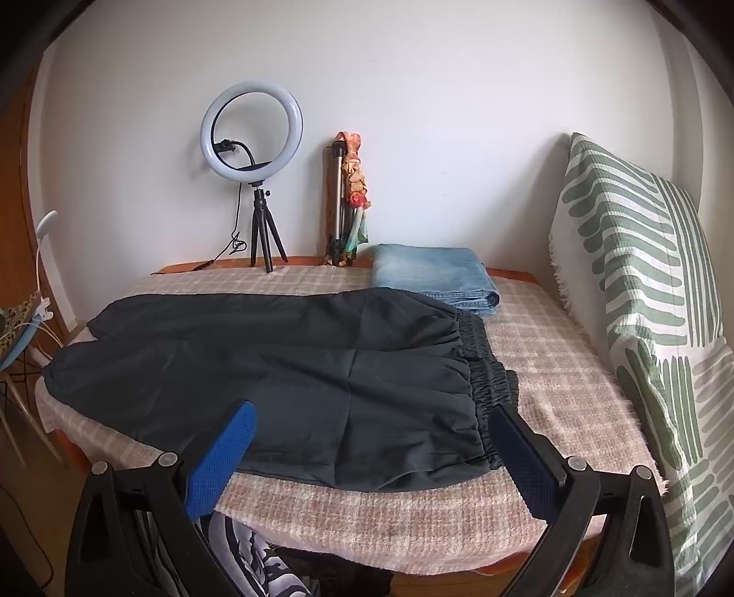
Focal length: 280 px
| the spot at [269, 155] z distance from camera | 59.3 cm |
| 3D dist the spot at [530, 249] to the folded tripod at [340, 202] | 51.3 cm |
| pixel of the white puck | not in view |
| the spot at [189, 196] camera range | 65.6 cm |
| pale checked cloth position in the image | [551, 368] |
